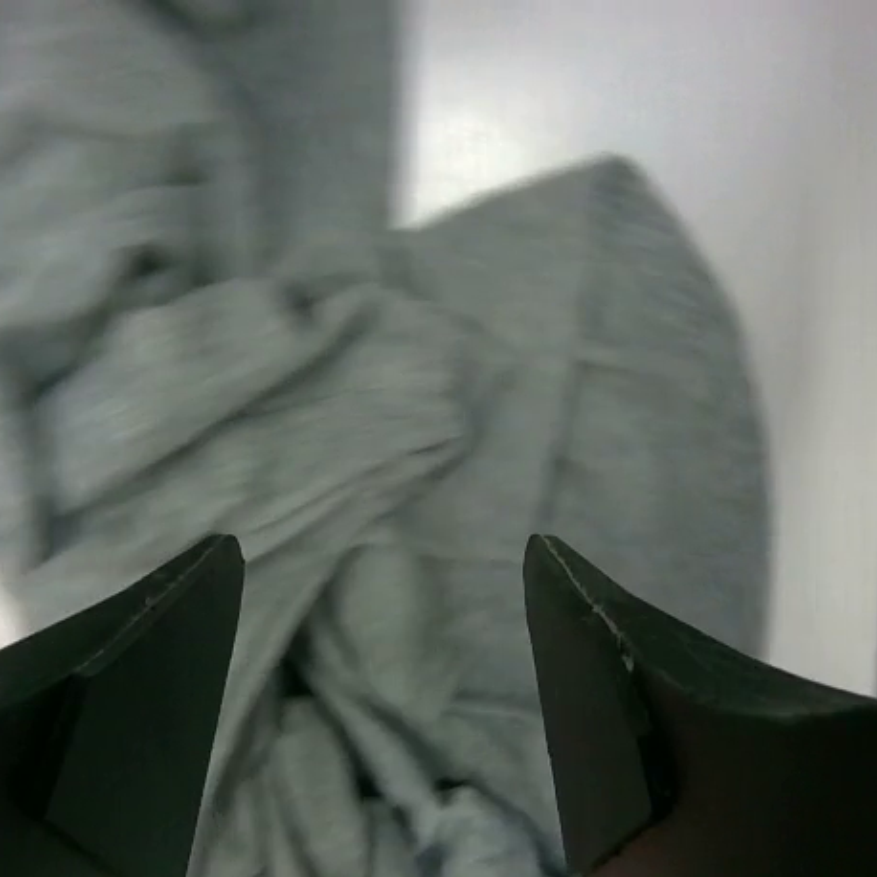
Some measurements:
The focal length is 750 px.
For the grey fabric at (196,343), what's the left/right correction for the gripper, in inches? left 2.0
What's the forward offset of the grey fabric from the fingertips along the tool axis, in inches? Number only. 2.9
